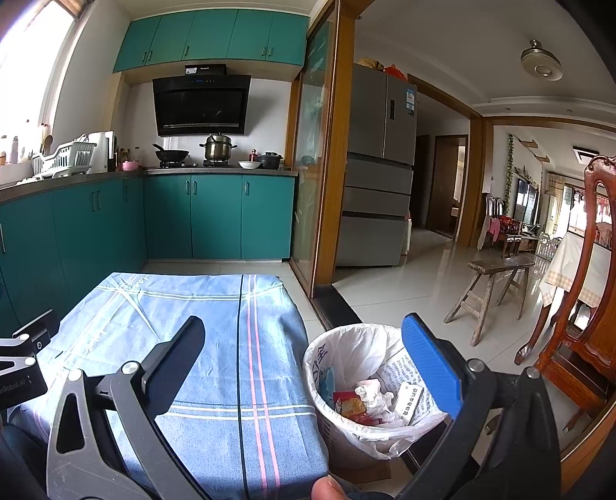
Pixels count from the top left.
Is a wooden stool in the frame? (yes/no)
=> Yes
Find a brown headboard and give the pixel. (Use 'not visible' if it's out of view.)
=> not visible
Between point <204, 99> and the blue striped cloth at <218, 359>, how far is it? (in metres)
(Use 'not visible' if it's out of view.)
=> 2.14
